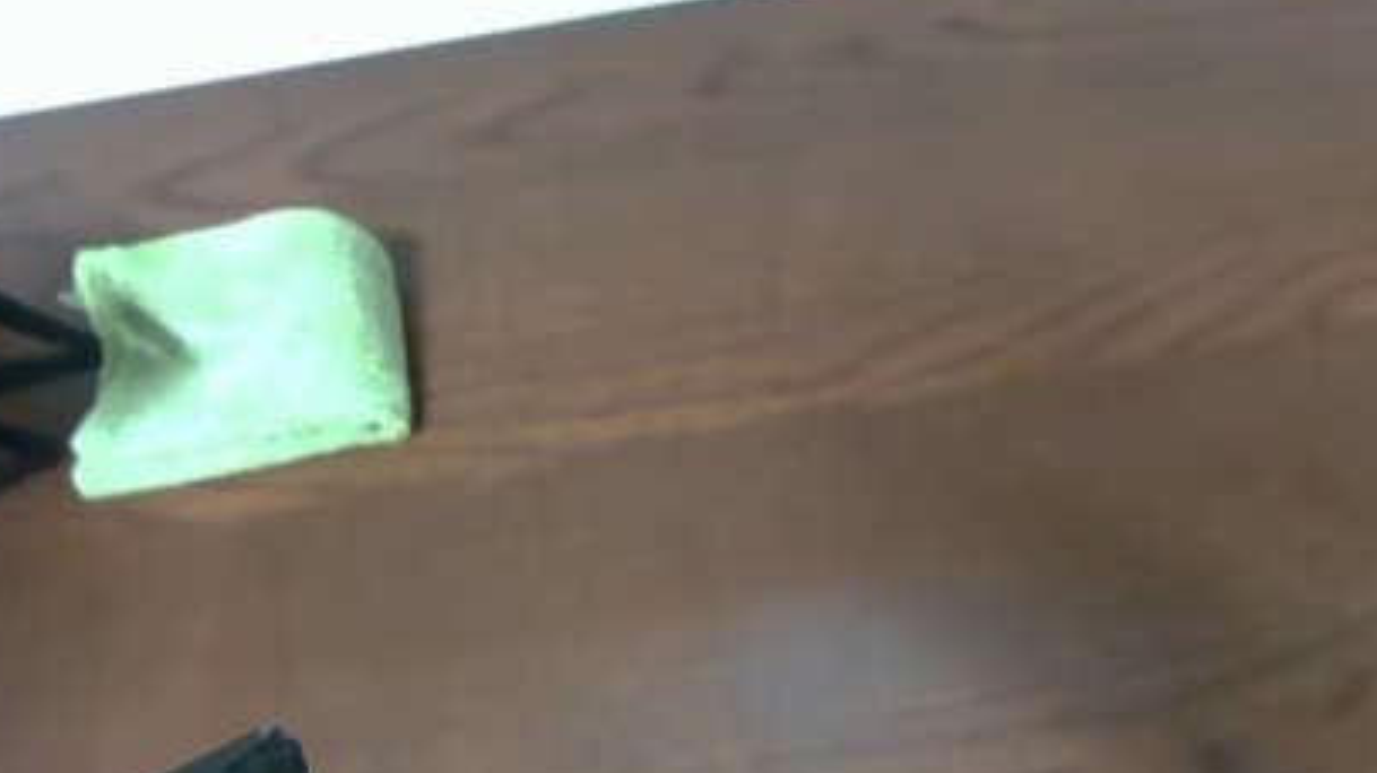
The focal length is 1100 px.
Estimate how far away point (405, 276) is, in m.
0.586
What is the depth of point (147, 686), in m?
0.455
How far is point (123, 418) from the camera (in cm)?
49.7
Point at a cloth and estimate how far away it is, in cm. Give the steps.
Position in the image: (245, 310)
Edge pixels: (99, 373), (398, 313)
Apparent size = sqrt((398 - 99)^2 + (373 - 313)^2) = 305 px
Real size ≈ 14.0 cm
Distance = focal length * real size / apparent size = 1100 * 14.0 / 305 = 50.5 cm
